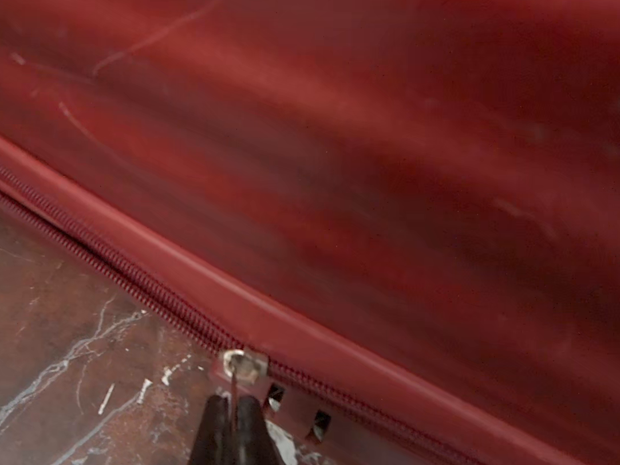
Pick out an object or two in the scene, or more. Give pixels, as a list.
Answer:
- slider (243, 363)
- zippers (108, 255)

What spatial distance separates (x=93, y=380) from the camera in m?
0.216

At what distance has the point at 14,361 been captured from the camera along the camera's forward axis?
209mm

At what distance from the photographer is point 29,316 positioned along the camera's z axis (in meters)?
0.220

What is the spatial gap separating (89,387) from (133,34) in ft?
0.734

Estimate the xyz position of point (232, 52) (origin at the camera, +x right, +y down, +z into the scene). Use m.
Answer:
(-0.011, -0.023, 0.050)

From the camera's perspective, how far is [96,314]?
23.1 centimetres

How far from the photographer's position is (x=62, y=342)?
0.220 m

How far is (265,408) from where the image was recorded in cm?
10.2

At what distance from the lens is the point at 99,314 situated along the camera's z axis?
231 millimetres

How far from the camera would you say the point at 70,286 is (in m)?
0.233

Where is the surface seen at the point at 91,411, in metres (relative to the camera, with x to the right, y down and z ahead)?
(-0.125, 0.096, 0.210)

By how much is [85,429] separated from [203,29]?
23.2 centimetres
